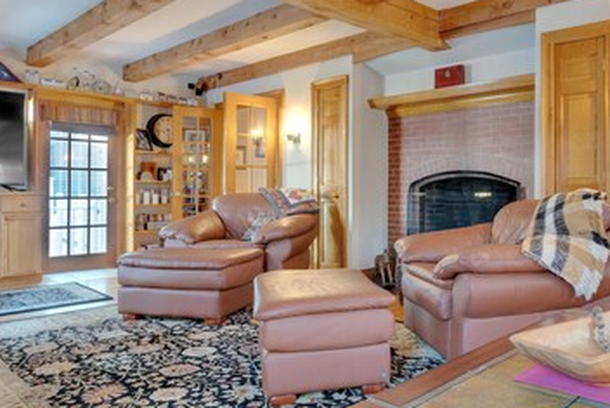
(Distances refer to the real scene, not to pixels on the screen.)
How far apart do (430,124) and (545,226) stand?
2578 mm

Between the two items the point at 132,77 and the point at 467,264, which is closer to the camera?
the point at 467,264

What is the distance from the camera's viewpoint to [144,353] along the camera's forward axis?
122 inches

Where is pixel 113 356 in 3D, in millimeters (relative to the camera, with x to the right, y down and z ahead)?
(-1004, 828, 3054)

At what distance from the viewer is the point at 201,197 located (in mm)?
6951

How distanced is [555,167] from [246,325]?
8.02 ft

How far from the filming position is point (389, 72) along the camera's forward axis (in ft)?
17.5

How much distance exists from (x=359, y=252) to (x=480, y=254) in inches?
115

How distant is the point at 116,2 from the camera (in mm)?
4209

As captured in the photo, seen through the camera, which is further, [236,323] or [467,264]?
[236,323]

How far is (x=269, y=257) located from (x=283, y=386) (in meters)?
1.89

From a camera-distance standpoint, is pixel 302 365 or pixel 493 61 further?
pixel 493 61

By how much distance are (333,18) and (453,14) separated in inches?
43.5

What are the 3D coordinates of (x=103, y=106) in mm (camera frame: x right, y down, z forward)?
(-2317, -1161, 6634)

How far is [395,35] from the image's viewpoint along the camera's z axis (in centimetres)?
398

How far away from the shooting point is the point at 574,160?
133 inches

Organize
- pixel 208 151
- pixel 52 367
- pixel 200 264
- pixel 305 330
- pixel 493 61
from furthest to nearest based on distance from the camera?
1. pixel 208 151
2. pixel 493 61
3. pixel 200 264
4. pixel 52 367
5. pixel 305 330

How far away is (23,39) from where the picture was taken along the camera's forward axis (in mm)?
5772

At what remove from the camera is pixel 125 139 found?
6766mm

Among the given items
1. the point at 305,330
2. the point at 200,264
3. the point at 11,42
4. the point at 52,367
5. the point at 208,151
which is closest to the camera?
the point at 305,330

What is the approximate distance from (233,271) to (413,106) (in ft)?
8.62

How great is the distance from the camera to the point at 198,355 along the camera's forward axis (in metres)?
3.01

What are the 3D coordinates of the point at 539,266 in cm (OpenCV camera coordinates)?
(117, 31, 237)
